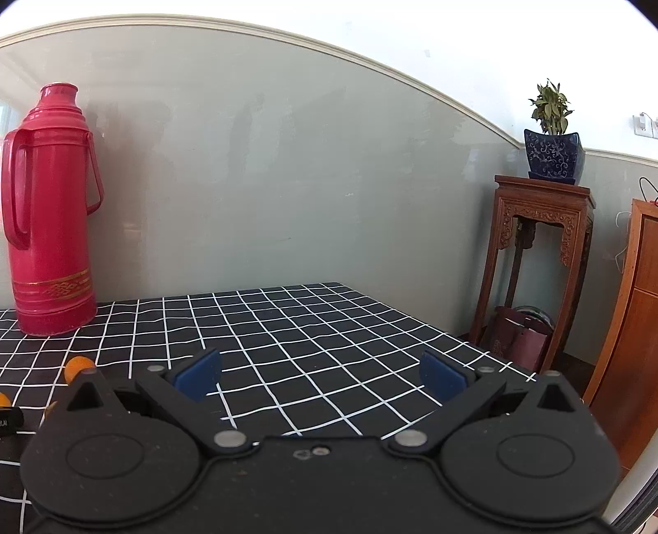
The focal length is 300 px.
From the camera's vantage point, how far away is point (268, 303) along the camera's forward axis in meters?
0.520

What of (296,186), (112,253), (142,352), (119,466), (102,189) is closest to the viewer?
(119,466)

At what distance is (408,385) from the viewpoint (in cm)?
30.1

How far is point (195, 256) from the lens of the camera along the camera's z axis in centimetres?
52.9

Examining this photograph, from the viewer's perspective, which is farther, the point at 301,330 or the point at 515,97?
the point at 515,97

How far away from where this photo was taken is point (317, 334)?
41.7cm

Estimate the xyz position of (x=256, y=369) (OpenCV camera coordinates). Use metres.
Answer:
(-0.070, 0.099, 0.317)

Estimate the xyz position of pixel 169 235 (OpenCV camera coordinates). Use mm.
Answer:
(-272, -76, 495)

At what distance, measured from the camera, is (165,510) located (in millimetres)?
34

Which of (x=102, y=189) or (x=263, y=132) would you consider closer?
(x=102, y=189)

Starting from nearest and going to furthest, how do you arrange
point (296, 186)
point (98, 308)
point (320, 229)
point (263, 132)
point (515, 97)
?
1. point (98, 308)
2. point (263, 132)
3. point (296, 186)
4. point (320, 229)
5. point (515, 97)

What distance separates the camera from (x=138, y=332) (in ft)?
1.173

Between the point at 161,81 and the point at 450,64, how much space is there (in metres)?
0.856

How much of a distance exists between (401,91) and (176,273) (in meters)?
0.691

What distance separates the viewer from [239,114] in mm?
504

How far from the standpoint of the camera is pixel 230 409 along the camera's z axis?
0.246 m

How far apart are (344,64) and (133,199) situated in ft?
1.760

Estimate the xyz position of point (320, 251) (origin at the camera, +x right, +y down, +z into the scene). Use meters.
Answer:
(-0.004, -0.059, 0.661)

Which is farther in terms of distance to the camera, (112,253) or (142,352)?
(112,253)

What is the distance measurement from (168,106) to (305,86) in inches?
11.17

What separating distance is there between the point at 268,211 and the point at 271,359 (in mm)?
332

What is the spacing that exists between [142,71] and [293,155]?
0.353 meters

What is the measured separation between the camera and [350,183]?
66.1 cm
